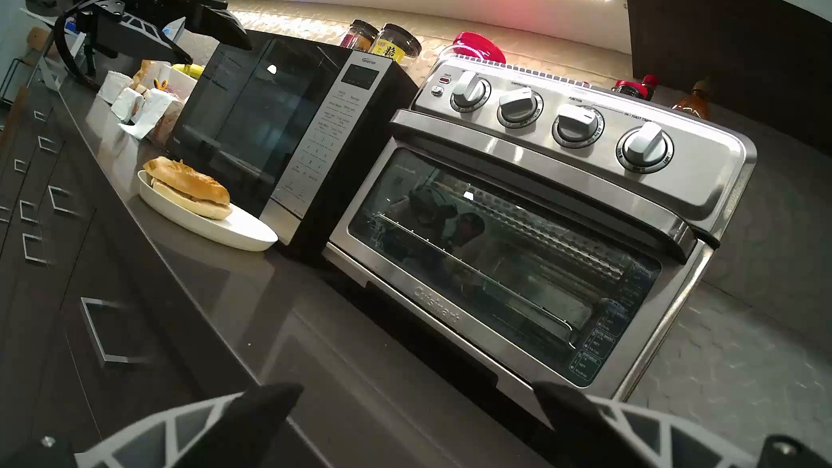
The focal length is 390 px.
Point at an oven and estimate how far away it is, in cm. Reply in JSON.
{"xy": [552, 259], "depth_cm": 38.4}
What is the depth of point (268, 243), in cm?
47.1
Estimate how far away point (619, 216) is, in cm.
32.4
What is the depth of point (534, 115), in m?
0.397
